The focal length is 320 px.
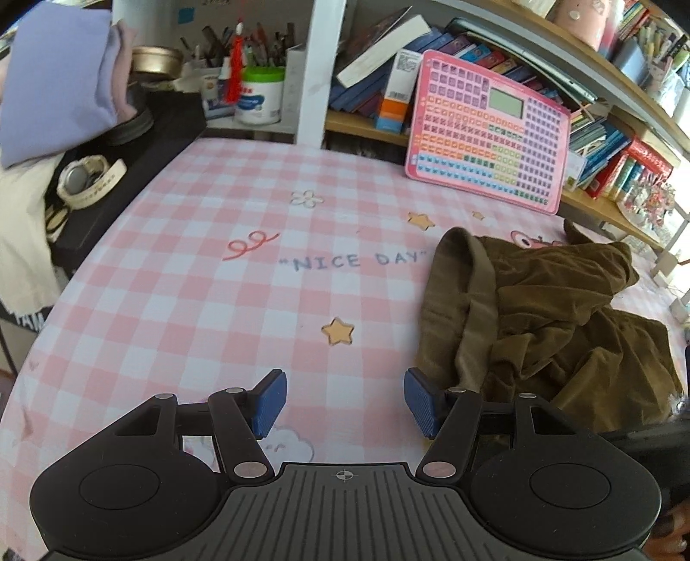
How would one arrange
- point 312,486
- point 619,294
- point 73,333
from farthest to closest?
point 619,294, point 73,333, point 312,486

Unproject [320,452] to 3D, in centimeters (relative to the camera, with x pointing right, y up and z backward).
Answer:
(-1.7, -10.0, -19.1)

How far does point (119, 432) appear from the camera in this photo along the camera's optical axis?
66mm

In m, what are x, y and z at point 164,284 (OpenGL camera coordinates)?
(-0.160, 0.012, -0.253)

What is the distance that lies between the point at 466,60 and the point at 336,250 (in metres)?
0.423

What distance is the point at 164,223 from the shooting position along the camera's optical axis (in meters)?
0.302

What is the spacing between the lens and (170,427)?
2.80 inches

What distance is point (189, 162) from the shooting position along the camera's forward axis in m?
0.392

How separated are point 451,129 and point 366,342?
1.208 ft

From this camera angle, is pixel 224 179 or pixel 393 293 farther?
pixel 224 179

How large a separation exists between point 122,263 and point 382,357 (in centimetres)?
25.8

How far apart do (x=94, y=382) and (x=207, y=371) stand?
9.5cm

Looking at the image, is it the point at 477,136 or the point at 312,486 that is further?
the point at 477,136

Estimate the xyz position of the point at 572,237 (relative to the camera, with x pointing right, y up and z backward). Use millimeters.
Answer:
(369, 98, -425)

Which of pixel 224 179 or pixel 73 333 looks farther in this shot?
pixel 224 179

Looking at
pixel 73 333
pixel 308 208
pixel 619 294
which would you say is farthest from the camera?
pixel 619 294

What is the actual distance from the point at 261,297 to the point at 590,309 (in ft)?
1.102

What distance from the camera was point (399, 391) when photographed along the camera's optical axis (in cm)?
23.1

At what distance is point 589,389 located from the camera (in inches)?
9.12

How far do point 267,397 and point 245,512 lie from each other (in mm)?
63

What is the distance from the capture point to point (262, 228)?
322 mm

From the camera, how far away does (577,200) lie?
1.689 ft

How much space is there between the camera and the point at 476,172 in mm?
457
